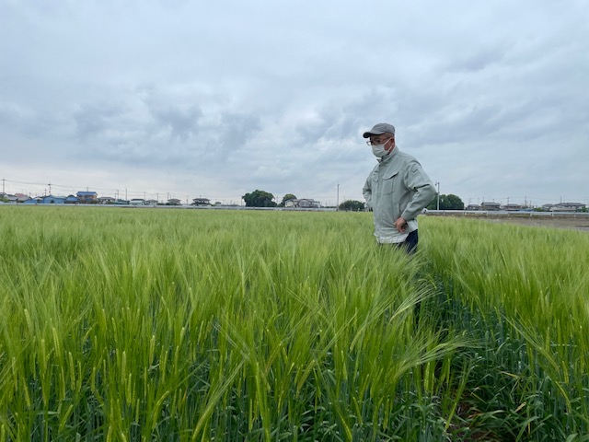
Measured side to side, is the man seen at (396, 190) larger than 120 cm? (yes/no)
No
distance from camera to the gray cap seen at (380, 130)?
It's about 290 cm away.
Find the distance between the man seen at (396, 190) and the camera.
Depth: 291 cm.
